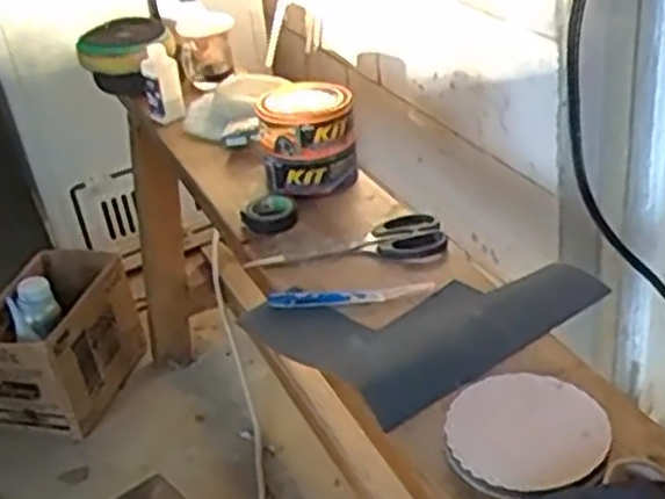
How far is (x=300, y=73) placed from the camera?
1.59 meters

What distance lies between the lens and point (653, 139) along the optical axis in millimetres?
999

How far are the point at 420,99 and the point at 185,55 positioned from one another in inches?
13.90

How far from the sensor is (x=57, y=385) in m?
1.28

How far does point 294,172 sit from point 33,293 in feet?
1.88

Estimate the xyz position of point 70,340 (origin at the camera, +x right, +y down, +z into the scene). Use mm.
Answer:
(-386, 134, 1308)

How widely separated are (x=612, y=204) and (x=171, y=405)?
0.77 meters

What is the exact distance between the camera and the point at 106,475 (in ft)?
4.25

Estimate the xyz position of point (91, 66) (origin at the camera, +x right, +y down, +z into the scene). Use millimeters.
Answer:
(-321, -243, 1182)

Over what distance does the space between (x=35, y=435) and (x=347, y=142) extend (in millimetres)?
699

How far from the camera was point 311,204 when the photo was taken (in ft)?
3.17

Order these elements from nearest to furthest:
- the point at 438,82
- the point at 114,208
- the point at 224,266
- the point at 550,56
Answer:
1. the point at 550,56
2. the point at 438,82
3. the point at 224,266
4. the point at 114,208

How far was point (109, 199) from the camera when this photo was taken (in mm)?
1628

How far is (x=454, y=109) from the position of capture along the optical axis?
1.25 meters

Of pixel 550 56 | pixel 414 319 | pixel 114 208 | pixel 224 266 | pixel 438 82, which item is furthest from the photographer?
pixel 114 208

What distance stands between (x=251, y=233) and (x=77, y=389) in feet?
1.81

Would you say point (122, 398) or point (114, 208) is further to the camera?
point (114, 208)

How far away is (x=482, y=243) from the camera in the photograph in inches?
51.79

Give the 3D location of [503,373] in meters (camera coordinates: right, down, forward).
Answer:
(0.137, 0.100, 0.709)

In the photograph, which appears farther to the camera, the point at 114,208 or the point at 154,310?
the point at 114,208

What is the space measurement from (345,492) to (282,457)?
128mm

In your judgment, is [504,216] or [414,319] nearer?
[414,319]

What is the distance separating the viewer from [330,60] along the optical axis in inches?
61.20
